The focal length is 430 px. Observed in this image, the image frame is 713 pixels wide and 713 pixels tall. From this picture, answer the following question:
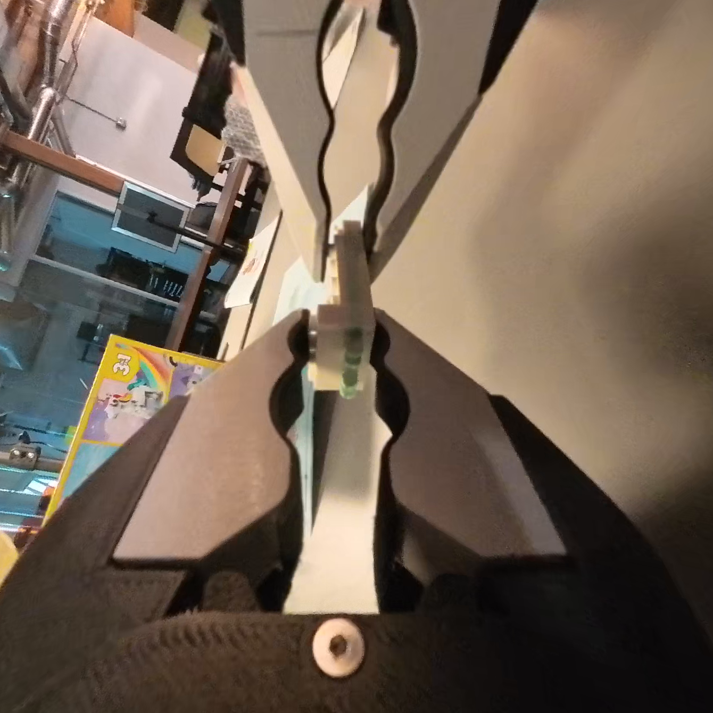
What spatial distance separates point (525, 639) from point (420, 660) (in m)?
0.01

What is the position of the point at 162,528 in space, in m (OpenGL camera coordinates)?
(-0.031, -0.027, -0.066)

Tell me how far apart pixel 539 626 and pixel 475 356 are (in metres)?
0.12

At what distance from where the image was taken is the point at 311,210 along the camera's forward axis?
0.13m

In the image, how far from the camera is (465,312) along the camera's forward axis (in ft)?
0.60

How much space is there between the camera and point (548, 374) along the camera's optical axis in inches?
5.46

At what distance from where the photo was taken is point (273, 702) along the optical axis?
1.79 inches

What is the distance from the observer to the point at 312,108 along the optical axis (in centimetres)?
11.4

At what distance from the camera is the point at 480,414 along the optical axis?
0.299 ft

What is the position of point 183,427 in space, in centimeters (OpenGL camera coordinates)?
(-3.5, -1.4, -8.5)

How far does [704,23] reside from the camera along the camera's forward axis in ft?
0.42

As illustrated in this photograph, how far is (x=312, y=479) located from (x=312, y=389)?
0.05 metres

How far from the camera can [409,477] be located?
3.02 inches

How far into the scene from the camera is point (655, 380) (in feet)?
0.36

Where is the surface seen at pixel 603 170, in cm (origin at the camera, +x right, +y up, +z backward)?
(8.1, 6.2, -14.4)

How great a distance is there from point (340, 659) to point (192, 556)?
1.00 inches
